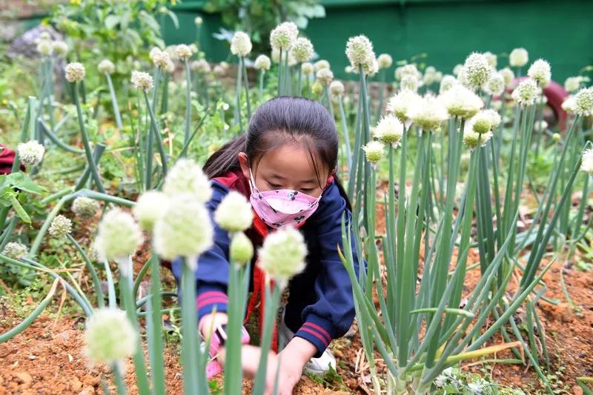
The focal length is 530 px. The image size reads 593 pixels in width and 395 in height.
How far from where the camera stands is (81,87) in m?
2.40

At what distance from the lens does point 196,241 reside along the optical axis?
0.54m

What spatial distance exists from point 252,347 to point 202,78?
2260mm

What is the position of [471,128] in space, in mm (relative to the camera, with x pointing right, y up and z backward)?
(355, 140, -1074)

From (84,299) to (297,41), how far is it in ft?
3.29

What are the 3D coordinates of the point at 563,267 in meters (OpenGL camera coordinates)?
(1.00, -0.26, -1.98)

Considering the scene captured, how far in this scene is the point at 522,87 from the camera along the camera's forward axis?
138 cm

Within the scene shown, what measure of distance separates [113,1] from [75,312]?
244 cm

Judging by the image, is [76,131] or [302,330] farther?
[76,131]

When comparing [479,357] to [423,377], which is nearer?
[423,377]

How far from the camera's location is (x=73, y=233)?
189cm

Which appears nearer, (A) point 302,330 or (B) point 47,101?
(A) point 302,330

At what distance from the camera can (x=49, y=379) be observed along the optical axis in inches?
43.3

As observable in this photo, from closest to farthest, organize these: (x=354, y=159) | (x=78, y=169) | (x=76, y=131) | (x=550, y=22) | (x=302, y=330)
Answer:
(x=302, y=330), (x=354, y=159), (x=78, y=169), (x=76, y=131), (x=550, y=22)

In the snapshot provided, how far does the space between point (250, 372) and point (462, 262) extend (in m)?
0.46

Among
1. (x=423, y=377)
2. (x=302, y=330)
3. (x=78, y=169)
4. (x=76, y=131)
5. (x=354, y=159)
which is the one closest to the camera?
(x=423, y=377)

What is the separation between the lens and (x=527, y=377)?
4.66ft

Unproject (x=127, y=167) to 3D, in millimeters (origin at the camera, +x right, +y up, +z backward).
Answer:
(-758, 137, -2373)

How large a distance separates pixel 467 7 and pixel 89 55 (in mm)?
3027

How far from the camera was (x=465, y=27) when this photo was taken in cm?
443

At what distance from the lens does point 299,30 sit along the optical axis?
14.8 feet

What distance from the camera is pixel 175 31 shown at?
468 centimetres

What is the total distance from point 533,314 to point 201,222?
1293 mm
